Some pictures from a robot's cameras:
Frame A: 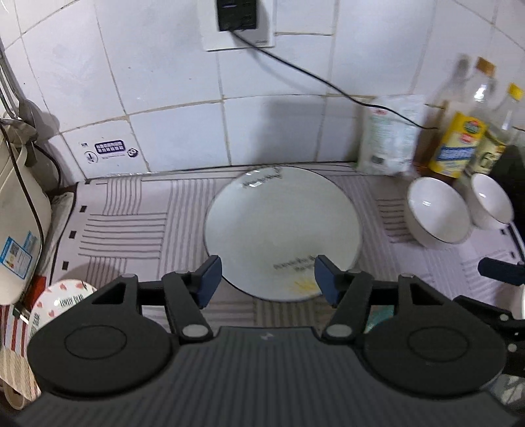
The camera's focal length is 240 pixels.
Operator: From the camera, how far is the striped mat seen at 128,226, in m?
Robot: Looks like 0.321 m.
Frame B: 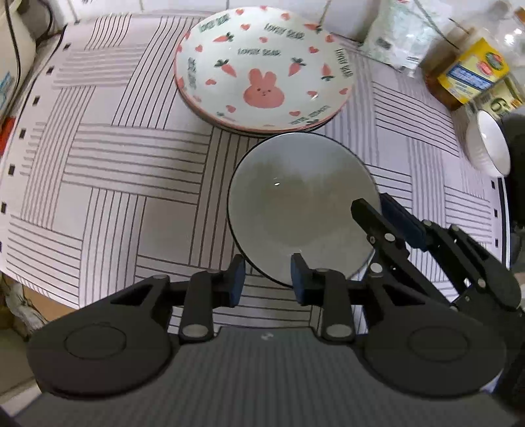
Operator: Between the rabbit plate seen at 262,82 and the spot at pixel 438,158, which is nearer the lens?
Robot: The rabbit plate seen at 262,82.
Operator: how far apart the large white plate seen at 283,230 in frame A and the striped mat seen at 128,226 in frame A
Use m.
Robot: Roughly 0.226 m in a straight line.
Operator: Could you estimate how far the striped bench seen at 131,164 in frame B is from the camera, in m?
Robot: The camera is 0.214 m from the striped bench seen at 131,164 in frame B.
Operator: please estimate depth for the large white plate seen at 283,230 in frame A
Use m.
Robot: It's 0.318 m away.
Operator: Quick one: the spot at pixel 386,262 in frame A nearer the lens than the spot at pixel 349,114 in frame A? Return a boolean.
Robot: True
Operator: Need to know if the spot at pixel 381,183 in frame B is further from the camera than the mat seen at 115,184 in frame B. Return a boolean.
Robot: True
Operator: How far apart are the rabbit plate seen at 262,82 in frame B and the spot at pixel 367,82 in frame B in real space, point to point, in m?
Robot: Best guess: 0.159 m.
